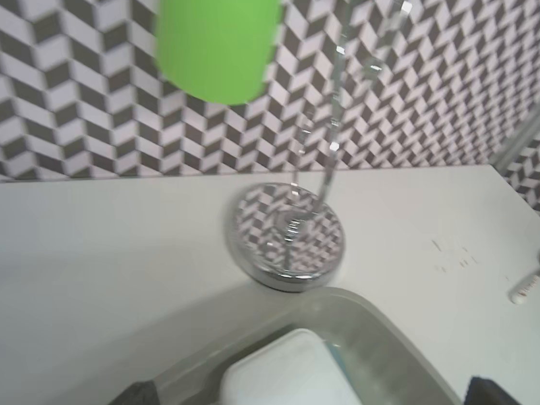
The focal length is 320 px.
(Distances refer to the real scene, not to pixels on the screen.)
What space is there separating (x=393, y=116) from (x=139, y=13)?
16.08 inches

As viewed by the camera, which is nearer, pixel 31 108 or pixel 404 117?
pixel 31 108

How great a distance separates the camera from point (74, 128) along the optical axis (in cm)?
36.0

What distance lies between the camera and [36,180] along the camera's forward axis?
0.376 metres

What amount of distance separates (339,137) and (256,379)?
1.248 feet

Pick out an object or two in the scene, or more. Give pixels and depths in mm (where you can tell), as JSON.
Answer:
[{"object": "chrome stand", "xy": [286, 240], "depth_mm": 386}, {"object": "hanging green glass", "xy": [218, 5]}]

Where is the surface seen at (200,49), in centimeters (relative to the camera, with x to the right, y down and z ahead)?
(-4.8, -10.1, 22.6)

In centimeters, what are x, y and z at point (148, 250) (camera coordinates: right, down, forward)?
(-12.9, 4.7, 35.2)

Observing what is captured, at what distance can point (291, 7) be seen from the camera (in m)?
0.354

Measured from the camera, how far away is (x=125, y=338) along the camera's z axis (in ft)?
0.955

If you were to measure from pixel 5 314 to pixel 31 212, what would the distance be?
0.105 m

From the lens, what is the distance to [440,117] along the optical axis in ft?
1.922

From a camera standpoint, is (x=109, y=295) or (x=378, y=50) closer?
(x=109, y=295)

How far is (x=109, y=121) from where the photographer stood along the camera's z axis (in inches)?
14.55

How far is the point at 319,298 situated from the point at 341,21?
0.307 meters

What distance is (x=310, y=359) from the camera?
26.5cm

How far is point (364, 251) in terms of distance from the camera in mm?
437
